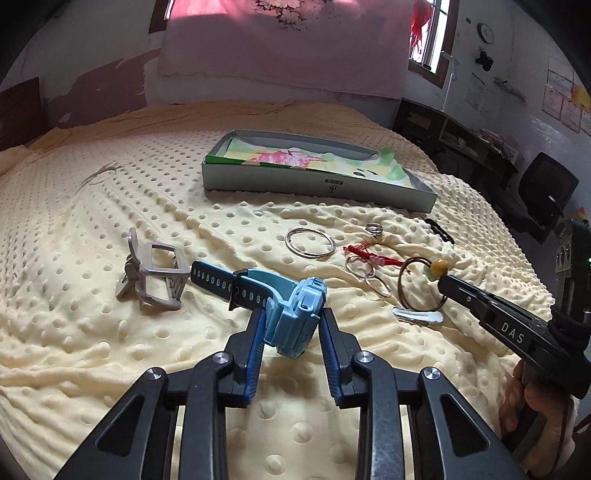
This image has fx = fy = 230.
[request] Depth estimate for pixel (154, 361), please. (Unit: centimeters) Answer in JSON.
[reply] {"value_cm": 10.0}
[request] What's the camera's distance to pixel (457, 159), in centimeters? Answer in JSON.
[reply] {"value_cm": 93.7}
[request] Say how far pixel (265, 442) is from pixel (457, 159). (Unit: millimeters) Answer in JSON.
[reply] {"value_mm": 1422}
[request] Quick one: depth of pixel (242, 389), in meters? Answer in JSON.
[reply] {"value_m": 0.064}
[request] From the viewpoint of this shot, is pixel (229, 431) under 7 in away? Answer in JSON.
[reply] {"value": true}
